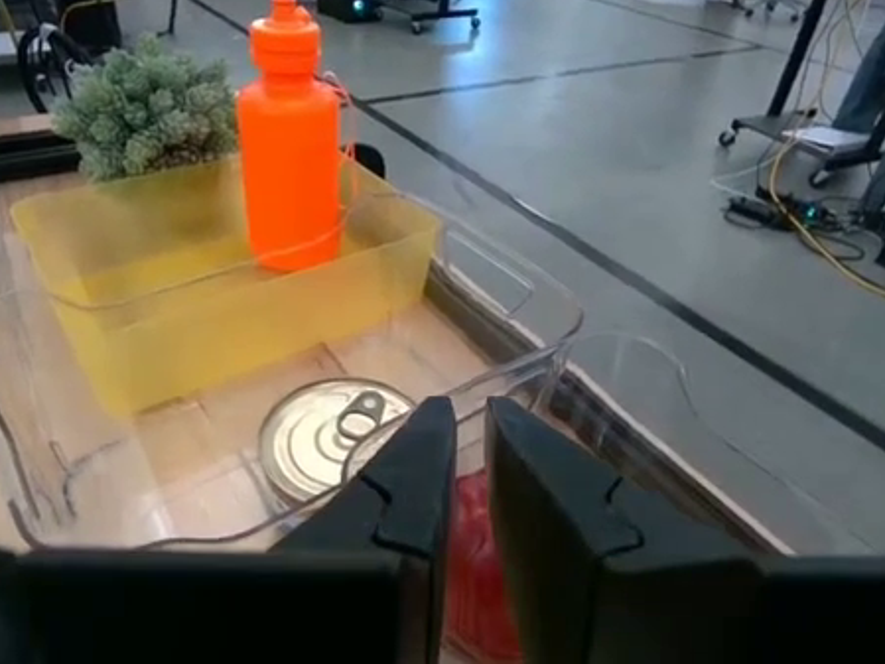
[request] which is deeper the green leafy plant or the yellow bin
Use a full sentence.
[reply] Out of the green leafy plant and the yellow bin, the one further from the camera is the green leafy plant.
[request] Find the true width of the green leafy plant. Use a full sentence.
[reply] From the image, the width of the green leafy plant is estimated at 91 mm.
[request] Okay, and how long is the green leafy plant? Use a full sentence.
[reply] Along its longest axis, the green leafy plant measures 135 mm.
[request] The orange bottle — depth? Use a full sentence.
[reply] From where the picture was taken, the orange bottle is about 439 mm away.
